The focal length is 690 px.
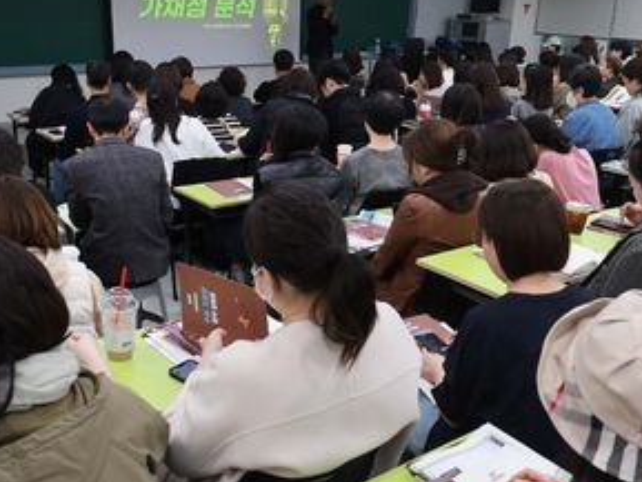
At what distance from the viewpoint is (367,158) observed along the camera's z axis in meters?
3.97

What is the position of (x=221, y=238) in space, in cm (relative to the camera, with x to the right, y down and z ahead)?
(-65, -3, 442)

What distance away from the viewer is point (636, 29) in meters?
13.7

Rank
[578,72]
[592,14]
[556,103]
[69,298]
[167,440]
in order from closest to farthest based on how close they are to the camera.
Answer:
1. [167,440]
2. [69,298]
3. [578,72]
4. [556,103]
5. [592,14]

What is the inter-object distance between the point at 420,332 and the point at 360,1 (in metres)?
11.3

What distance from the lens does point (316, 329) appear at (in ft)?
5.35

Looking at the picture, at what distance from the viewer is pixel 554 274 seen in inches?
79.9

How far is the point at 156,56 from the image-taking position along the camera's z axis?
10224 mm

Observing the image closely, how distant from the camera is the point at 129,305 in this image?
2254mm

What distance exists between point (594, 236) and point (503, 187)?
1.79m

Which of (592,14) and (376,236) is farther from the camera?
(592,14)

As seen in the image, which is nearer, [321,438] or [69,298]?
[321,438]

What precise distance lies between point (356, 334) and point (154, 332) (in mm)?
1024

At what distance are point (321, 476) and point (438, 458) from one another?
12.2 inches

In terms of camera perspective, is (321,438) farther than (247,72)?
No

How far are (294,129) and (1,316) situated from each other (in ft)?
8.93

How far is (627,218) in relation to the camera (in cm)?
381

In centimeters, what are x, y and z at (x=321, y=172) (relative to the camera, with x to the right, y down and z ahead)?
(-1, -40, 389)

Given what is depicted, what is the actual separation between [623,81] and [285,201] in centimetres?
600

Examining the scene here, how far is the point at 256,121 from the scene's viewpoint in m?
5.48

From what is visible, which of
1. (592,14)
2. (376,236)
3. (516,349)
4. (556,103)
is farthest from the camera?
(592,14)

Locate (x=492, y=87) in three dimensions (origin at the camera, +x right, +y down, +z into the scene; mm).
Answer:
(1436, -1316, 5801)

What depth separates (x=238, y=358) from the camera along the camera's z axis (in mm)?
1572
